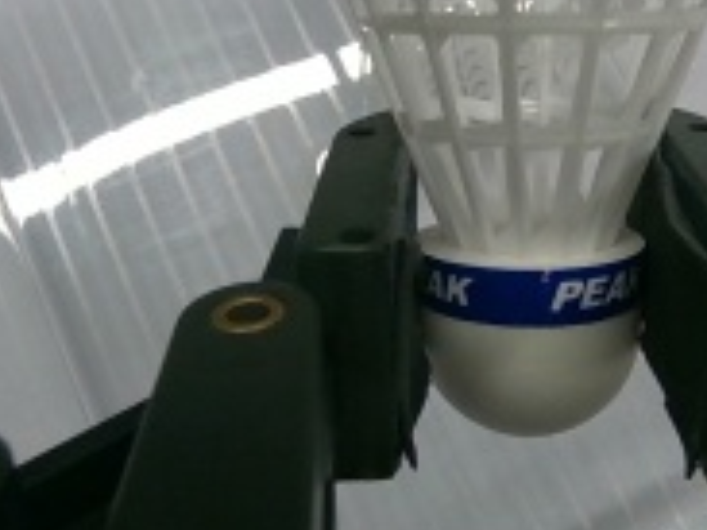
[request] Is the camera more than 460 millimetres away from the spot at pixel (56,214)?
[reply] no
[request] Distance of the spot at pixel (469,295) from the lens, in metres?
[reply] Somewhere near 0.082 metres.
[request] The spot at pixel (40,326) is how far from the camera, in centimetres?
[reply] Approximately 20.2 centimetres.
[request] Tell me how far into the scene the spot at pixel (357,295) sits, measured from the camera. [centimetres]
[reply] I'd estimate 7.6 centimetres.
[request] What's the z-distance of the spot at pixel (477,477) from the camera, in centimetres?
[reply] Roughly 19.5 centimetres from the viewpoint.
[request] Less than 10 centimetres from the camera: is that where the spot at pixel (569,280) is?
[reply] yes
